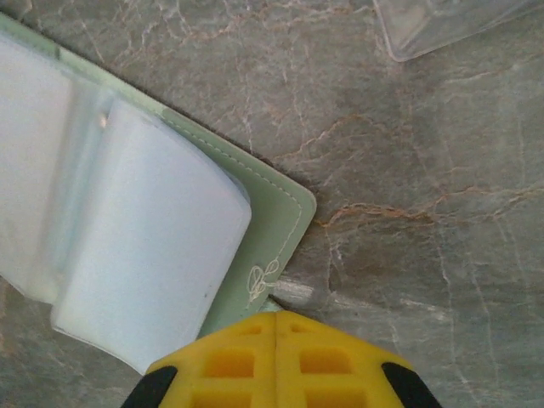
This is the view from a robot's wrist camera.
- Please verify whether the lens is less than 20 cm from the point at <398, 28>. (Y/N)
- Y.
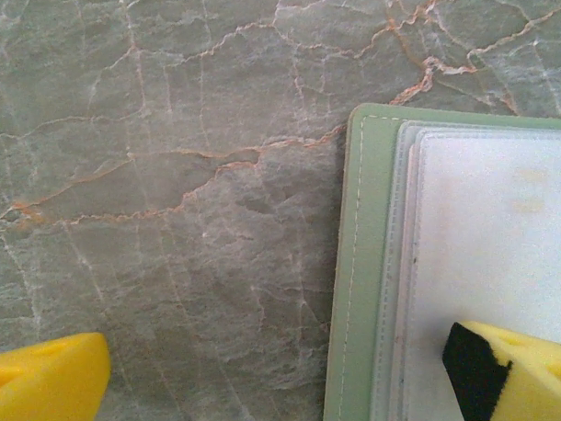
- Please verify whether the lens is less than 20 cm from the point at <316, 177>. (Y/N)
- Y.
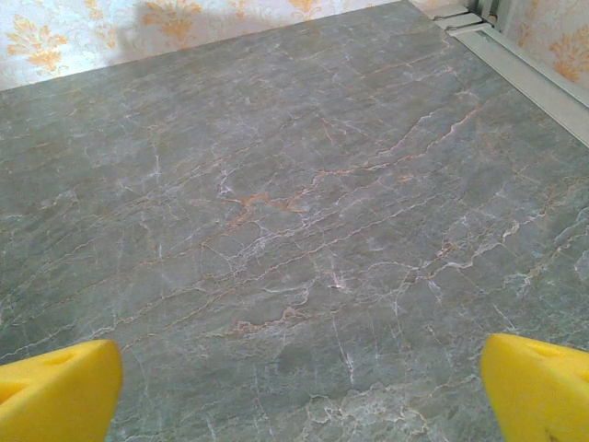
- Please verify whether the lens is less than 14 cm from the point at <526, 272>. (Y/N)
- N.
